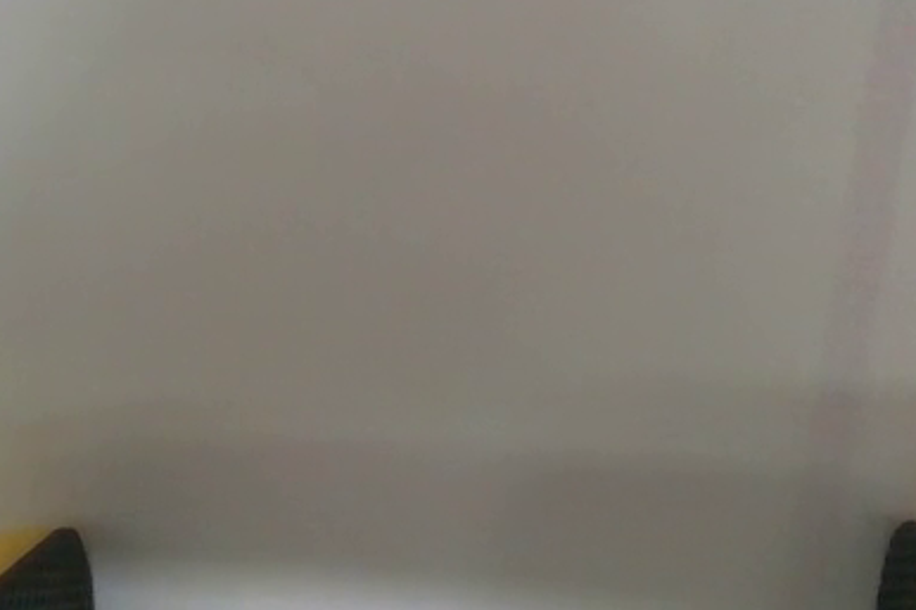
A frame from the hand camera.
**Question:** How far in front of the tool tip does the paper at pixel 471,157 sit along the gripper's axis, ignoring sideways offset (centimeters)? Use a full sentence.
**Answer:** The gripper's remaining advance to be level with the paper at pixel 471,157 is 1.0 centimeters.

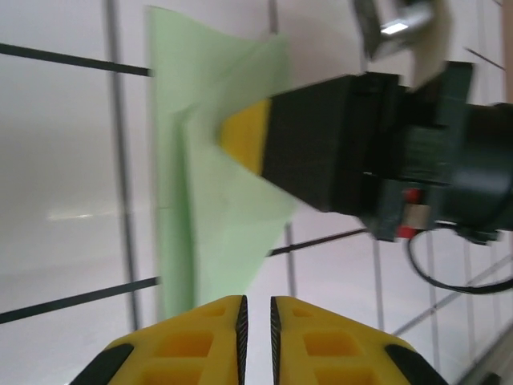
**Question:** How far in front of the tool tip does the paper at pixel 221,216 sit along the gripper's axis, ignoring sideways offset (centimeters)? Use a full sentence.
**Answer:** The gripper's remaining advance to be level with the paper at pixel 221,216 is 8.2 centimeters.

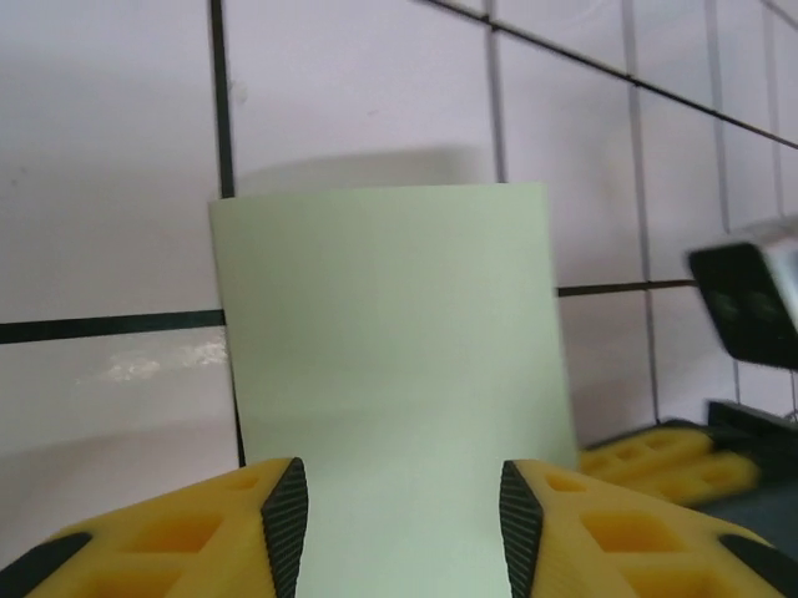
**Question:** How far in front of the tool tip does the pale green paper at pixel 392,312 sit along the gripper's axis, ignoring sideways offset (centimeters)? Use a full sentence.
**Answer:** The gripper's remaining advance to be level with the pale green paper is 5.5 centimeters.

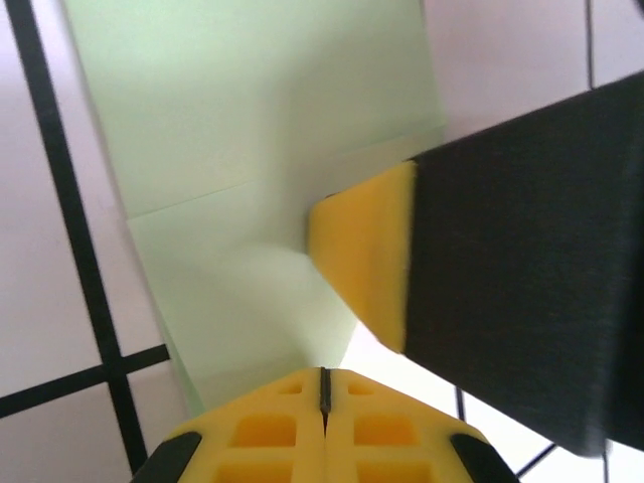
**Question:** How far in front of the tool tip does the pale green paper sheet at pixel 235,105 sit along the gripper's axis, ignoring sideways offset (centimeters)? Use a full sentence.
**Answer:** The gripper's remaining advance to be level with the pale green paper sheet at pixel 235,105 is 2.8 centimeters.

